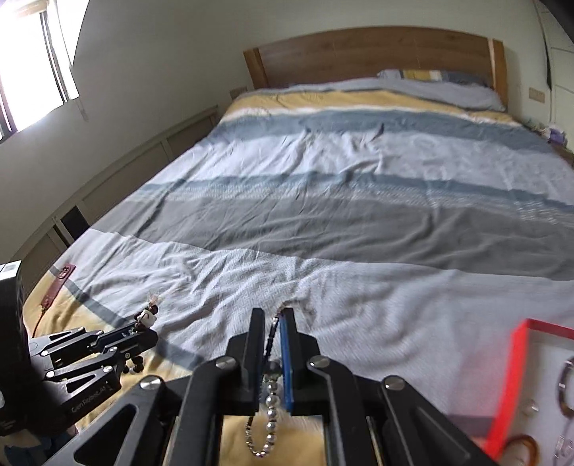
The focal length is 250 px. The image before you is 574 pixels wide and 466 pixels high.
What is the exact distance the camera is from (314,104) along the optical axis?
112.0 cm

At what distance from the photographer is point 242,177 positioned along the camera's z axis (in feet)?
1.99

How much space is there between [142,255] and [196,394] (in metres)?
0.46

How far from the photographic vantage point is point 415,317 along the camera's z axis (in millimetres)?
230

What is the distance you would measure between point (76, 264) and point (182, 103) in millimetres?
1524

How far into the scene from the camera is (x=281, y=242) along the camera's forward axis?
0.37 meters

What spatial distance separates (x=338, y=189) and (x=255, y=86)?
1568 mm

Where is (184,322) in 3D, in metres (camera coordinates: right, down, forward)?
(-0.136, 0.117, 0.288)

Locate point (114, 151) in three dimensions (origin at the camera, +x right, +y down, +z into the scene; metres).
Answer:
(-1.017, -0.515, 1.137)

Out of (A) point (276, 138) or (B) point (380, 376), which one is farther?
(A) point (276, 138)

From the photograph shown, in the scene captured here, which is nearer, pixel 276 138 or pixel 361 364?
pixel 361 364

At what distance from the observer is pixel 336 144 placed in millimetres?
669

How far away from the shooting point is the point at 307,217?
1.335 feet

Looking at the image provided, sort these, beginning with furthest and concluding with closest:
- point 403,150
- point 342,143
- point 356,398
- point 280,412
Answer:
point 342,143 > point 403,150 > point 280,412 > point 356,398

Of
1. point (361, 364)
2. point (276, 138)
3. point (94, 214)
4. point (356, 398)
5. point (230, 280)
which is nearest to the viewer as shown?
point (356, 398)

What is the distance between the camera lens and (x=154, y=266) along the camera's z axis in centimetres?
39.3

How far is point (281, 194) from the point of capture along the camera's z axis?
49.0 centimetres

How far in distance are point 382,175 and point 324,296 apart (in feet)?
1.05

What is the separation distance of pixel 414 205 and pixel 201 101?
6.339 feet

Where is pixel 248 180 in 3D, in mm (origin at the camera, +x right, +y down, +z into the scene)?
(-93, -131, 585)

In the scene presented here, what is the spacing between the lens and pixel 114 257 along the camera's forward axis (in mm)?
444

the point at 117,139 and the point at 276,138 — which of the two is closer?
the point at 276,138

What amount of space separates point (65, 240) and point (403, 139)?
5.222 ft
